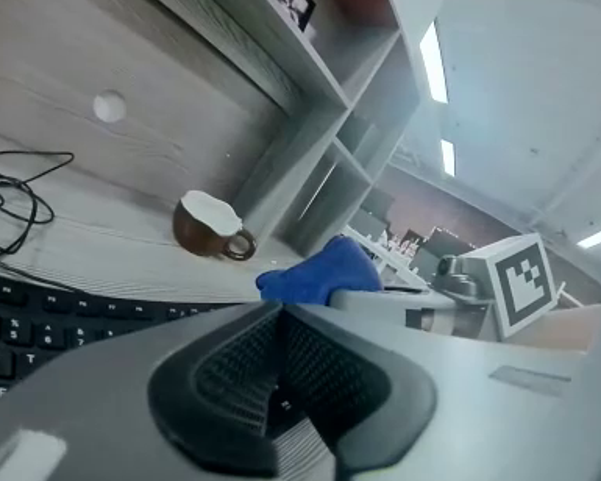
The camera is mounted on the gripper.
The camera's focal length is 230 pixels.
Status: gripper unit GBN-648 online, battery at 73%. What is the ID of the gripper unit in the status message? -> GBN-648
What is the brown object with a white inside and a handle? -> It is a mug lying on its side.
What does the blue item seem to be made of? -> Soft fabric
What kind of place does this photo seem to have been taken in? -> An office or lab desk
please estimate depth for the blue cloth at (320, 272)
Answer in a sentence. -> The image puts the blue cloth at (320, 272) at a depth of 0.22 meters.
